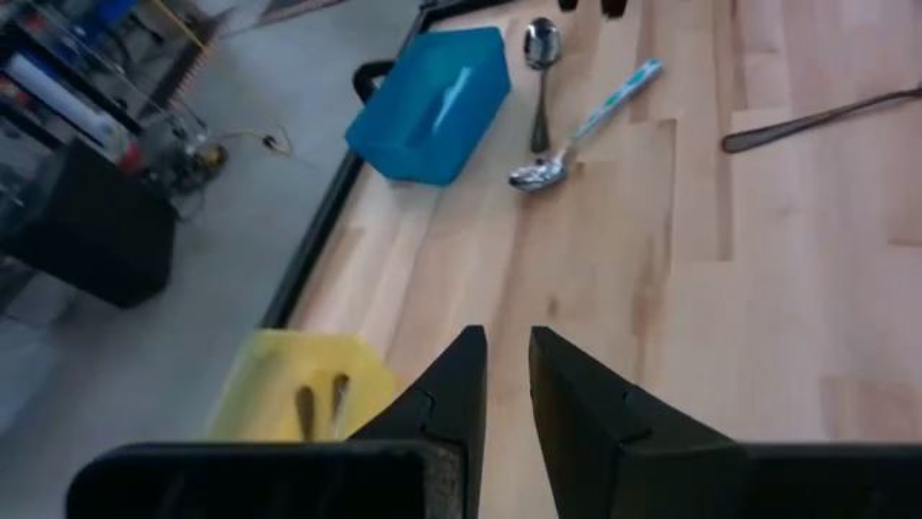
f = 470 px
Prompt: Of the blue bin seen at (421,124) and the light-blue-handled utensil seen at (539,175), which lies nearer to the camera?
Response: The light-blue-handled utensil

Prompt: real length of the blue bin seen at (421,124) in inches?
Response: 8 inches

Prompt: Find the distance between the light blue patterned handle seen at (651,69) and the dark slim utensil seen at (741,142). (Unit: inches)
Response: 5 inches

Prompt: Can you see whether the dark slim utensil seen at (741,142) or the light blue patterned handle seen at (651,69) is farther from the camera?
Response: The light blue patterned handle

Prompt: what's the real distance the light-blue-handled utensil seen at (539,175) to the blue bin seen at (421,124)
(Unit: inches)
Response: 8 inches

